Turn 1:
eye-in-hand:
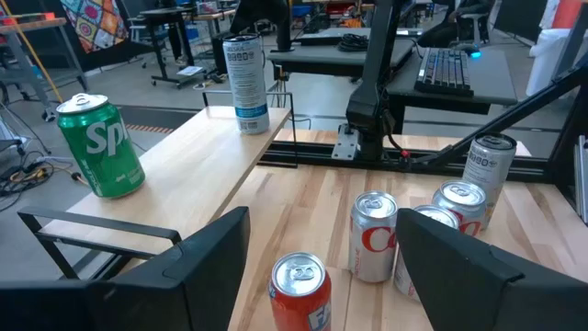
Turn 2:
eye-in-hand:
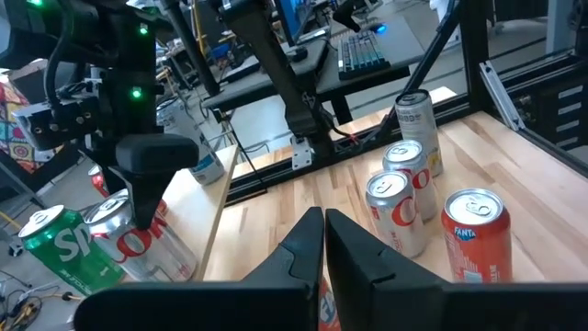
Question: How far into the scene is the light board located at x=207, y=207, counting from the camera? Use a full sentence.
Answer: Measured from the camera, the light board located at x=207, y=207 is 0.481m away.

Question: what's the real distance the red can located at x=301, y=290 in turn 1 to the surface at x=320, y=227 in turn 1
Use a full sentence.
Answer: From the red can located at x=301, y=290 in turn 1 to the surface at x=320, y=227 in turn 1 it is 0.244m.

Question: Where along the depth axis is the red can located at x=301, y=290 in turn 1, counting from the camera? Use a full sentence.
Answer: The red can located at x=301, y=290 in turn 1 appears at a camera distance of 0.285m.

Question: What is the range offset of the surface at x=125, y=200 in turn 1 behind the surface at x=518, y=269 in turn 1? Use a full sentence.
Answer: Depth-wise, the surface at x=125, y=200 in turn 1 exceeds the surface at x=518, y=269 in turn 1 by 0.323m.

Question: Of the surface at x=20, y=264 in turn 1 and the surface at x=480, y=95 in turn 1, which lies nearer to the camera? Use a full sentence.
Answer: Between the surface at x=20, y=264 in turn 1 and the surface at x=480, y=95 in turn 1, the one more in the foreground is the surface at x=480, y=95 in turn 1.

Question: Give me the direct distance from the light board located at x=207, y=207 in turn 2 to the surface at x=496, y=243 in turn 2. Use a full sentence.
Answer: The distance separating the light board located at x=207, y=207 in turn 2 and the surface at x=496, y=243 in turn 2 is roughly 0.392m.

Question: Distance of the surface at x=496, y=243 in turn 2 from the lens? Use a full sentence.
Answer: Measured from the camera, the surface at x=496, y=243 in turn 2 is 0.300m away.

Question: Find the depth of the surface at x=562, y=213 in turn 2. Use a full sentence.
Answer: In camera coordinates, the surface at x=562, y=213 in turn 2 has a depth of 0.394m.

